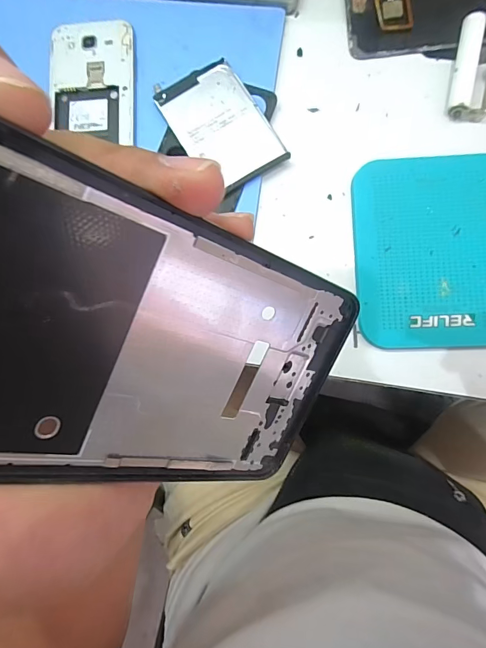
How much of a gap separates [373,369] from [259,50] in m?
0.26

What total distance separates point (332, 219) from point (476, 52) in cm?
15.6

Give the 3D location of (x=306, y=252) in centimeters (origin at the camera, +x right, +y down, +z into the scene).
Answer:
(4.7, -5.3, 28.9)

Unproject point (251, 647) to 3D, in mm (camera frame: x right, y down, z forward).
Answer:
(5, 183, 220)

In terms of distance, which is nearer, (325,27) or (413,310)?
(413,310)

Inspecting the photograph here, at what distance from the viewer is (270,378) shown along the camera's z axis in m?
0.13

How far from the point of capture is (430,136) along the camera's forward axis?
28.9cm

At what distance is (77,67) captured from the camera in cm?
29.7

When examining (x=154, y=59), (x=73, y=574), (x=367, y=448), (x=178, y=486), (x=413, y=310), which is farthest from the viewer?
(x=178, y=486)

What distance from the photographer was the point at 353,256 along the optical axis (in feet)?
0.94

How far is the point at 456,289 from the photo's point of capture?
273 mm

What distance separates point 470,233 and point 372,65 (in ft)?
0.49

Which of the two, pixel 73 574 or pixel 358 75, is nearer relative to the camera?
pixel 73 574

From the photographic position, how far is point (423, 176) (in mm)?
284

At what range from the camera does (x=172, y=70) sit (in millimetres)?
299

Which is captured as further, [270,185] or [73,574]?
[270,185]

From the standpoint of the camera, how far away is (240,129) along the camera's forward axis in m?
0.29

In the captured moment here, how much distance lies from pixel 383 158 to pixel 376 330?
13.0 cm

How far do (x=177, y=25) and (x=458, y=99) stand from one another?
219 millimetres

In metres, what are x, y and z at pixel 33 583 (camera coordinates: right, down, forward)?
(-0.046, 0.057, 0.085)

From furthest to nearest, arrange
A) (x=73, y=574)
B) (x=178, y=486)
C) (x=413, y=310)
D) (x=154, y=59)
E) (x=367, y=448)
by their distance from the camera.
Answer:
(x=178, y=486) > (x=367, y=448) > (x=154, y=59) > (x=413, y=310) > (x=73, y=574)

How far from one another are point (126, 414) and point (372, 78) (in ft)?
1.04

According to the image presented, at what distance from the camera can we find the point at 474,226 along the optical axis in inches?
10.89
